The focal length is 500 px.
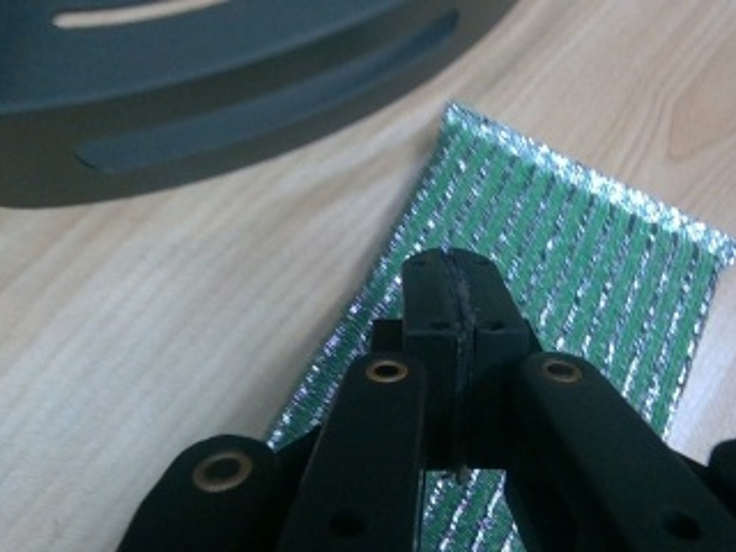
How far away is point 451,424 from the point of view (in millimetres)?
83

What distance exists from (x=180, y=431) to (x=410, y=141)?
10.6 cm

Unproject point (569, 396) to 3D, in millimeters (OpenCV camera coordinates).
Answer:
(27, 16, 66)

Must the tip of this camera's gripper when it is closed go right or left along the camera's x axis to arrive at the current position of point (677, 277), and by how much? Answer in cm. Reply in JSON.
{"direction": "right", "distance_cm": 7.4}

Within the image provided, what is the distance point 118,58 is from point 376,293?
0.117m

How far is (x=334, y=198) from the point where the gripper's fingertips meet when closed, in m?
0.055

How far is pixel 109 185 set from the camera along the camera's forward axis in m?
0.142

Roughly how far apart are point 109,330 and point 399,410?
101 millimetres

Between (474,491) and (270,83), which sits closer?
(474,491)

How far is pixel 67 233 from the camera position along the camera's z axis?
5.71 inches

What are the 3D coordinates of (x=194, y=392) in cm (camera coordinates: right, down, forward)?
(-4.4, 3.0, 13.0)

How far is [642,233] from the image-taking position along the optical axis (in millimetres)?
139

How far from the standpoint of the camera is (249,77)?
121 mm

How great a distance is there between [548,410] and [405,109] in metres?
0.123

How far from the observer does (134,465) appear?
124mm

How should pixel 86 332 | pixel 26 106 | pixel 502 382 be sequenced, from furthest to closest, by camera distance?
pixel 86 332, pixel 26 106, pixel 502 382

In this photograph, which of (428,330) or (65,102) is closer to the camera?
(428,330)

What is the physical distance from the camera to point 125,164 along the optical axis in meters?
0.139

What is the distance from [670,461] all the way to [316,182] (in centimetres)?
12.1

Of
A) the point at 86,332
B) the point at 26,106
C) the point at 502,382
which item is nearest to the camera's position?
the point at 502,382

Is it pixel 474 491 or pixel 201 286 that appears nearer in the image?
pixel 474 491

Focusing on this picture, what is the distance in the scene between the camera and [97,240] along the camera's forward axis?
144 mm

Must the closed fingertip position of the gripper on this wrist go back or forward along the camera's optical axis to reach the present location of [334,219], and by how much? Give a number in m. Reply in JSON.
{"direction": "forward", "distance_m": 0.035}

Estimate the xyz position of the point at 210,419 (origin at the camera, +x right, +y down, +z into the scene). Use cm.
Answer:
(-3.9, 3.6, 12.8)

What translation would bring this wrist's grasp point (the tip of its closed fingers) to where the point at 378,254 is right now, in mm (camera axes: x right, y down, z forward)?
(-13, -14, 28)

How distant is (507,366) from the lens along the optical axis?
80mm

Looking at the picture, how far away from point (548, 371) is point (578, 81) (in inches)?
5.32
